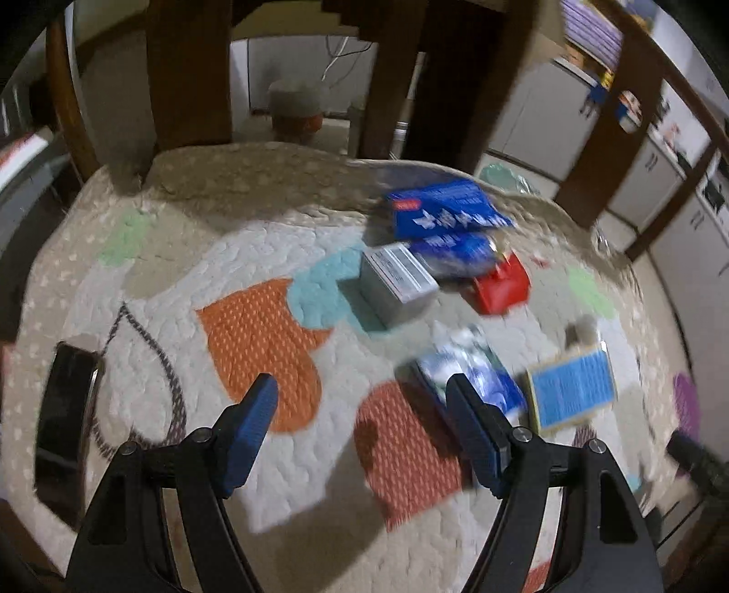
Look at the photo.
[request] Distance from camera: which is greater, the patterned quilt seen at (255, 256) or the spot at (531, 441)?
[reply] The patterned quilt seen at (255, 256).
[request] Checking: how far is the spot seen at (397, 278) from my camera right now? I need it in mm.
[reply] 181 millimetres.
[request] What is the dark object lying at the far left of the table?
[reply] It is a dark, flat, rectangular object that looks like a phone.
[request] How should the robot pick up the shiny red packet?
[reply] Grip it gently with light pressure so the packet isn't crushed or torn.
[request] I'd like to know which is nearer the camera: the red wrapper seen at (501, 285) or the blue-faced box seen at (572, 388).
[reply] The blue-faced box.
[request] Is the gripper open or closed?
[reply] It is open.
